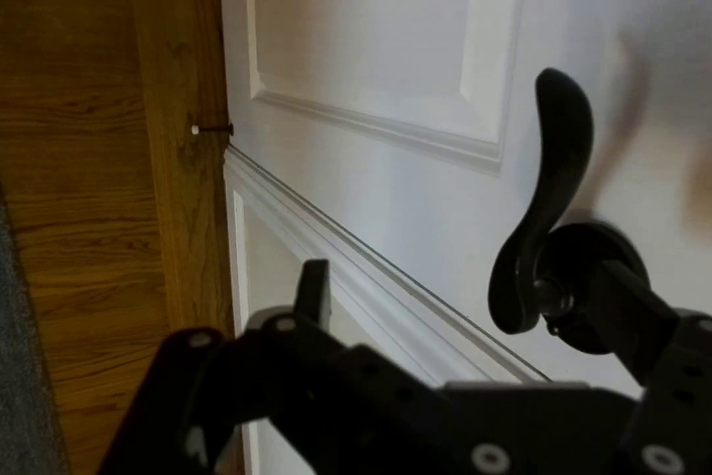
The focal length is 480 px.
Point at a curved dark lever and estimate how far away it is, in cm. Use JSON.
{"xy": [566, 124], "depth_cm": 17.9}
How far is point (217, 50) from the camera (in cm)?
107.2
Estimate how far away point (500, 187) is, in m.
0.300
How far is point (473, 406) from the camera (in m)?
0.087
